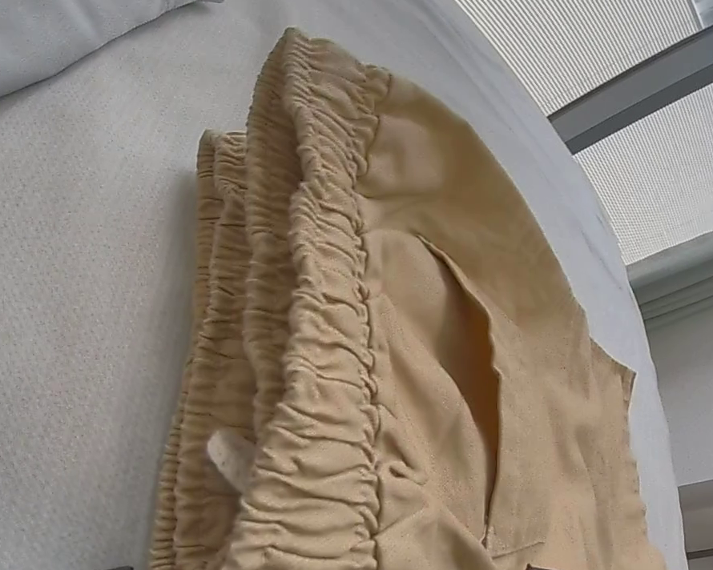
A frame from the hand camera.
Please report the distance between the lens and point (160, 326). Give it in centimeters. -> 10.4cm
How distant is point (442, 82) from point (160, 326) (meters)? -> 0.387m
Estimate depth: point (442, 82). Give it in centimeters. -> 39.8cm
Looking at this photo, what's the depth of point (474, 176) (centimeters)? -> 17.6cm
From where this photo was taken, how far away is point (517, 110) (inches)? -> 29.0in
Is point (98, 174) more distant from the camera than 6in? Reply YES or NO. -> NO
